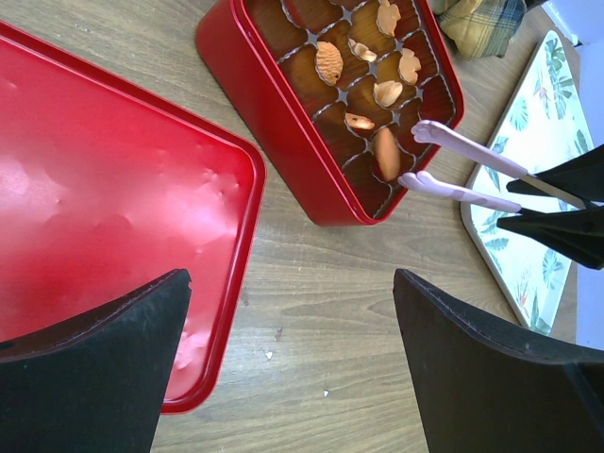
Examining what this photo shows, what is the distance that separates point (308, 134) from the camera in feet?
0.795

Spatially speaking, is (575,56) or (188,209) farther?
(575,56)

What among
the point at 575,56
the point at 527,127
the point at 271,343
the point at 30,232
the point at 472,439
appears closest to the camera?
the point at 472,439

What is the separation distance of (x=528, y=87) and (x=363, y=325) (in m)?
0.480

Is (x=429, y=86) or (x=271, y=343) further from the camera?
(x=429, y=86)

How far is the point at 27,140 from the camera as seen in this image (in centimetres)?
19.4

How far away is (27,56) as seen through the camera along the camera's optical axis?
0.194 meters

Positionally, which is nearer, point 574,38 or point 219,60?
point 219,60

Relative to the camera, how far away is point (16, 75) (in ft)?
0.629

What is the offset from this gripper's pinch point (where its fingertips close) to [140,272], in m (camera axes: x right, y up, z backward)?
(-0.095, -0.007, -0.077)

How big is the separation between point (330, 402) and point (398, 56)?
0.995 ft

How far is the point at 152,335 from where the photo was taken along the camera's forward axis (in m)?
0.116

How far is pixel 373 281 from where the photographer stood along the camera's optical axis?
1.156ft

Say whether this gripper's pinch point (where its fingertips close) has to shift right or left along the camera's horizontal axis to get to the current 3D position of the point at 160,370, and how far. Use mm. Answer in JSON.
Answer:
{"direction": "left", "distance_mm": 41}

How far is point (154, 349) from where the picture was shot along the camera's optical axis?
0.117 meters

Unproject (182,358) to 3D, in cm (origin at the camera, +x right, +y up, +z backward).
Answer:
(-7.9, -8.3, -24.0)

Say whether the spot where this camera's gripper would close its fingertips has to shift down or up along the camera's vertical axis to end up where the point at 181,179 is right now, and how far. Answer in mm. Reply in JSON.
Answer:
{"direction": "up", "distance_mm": 53}

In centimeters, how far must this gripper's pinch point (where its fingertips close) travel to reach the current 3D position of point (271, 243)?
13.7

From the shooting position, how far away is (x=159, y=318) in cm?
12.2

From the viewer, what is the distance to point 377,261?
356mm

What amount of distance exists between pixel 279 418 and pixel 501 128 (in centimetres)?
45.7

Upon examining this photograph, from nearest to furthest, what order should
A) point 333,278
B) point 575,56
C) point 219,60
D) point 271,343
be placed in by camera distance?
point 219,60 → point 271,343 → point 333,278 → point 575,56

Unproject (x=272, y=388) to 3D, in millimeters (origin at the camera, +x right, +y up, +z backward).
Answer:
(-25, -120, -281)

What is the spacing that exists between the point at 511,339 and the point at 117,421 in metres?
0.098

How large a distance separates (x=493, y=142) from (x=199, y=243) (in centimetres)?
40.7

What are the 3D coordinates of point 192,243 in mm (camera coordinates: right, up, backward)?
(-75, -9, -246)

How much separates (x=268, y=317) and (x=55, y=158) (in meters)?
0.172
